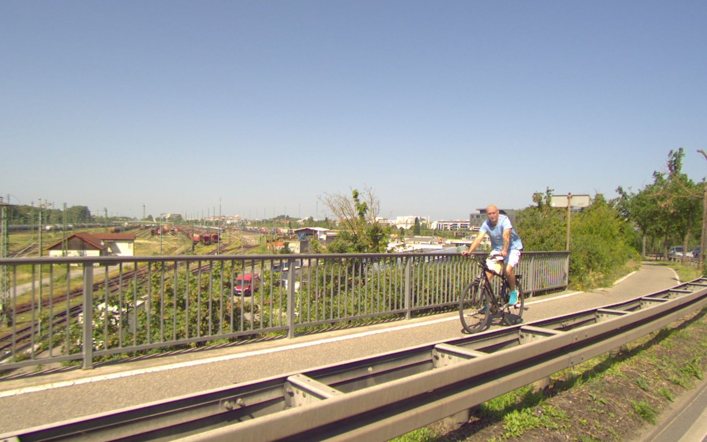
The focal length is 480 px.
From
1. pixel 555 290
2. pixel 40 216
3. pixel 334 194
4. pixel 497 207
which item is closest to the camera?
pixel 497 207

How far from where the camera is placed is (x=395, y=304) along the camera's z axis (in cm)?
810

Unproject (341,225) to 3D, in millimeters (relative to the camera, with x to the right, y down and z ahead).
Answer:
(-400, 151, 15599)

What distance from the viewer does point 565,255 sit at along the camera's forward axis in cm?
1256

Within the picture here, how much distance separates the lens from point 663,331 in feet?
23.2

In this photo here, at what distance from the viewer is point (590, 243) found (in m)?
15.9

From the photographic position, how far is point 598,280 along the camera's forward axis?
563 inches

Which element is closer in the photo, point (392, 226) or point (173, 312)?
point (173, 312)

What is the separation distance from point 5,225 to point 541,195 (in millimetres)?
49094

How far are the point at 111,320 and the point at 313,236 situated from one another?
9005 millimetres

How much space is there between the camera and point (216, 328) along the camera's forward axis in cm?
3867

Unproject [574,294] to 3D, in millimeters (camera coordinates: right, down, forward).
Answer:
(5158, 1683, 11696)

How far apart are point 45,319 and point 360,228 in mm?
9857

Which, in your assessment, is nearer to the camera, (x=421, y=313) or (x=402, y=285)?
(x=402, y=285)

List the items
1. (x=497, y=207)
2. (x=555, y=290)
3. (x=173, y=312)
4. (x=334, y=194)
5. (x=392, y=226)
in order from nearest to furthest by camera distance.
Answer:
(x=173, y=312) → (x=497, y=207) → (x=555, y=290) → (x=392, y=226) → (x=334, y=194)

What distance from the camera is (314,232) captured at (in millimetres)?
15115

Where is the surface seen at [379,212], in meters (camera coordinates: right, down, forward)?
(0.80, -0.24, 14.88)

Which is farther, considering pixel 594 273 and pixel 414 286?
pixel 594 273

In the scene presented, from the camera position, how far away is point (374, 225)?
15.0m

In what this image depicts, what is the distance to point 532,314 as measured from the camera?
8658 mm

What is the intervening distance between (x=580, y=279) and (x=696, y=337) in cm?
736

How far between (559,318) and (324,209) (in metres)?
9.13

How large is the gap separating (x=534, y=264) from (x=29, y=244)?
43.1 meters
